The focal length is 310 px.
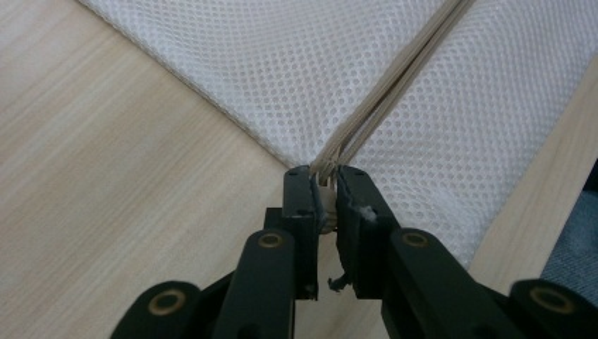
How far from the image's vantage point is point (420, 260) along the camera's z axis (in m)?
0.062

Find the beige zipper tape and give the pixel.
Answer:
(395, 85)

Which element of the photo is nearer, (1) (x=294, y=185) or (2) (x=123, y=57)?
(1) (x=294, y=185)

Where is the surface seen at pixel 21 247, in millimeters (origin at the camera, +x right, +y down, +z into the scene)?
(-113, 32, 124)

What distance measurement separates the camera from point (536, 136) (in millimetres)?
150

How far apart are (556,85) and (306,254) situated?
0.170 metres

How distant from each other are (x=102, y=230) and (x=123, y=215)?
0.010 m

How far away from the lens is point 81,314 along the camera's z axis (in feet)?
0.391

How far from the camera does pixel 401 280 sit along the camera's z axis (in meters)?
0.062

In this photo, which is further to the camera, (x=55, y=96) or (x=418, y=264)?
(x=55, y=96)

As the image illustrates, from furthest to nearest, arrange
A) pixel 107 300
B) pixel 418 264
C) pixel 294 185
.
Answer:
pixel 107 300
pixel 294 185
pixel 418 264

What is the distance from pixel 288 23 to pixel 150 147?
97 mm

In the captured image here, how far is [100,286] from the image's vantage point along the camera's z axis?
0.122 m

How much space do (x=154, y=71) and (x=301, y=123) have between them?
8.0cm

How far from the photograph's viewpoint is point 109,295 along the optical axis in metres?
0.122

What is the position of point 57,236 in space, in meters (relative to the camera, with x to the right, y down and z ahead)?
(-0.100, 0.028, 0.126)

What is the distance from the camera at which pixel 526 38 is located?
0.523ft

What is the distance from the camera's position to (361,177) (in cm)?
9.6
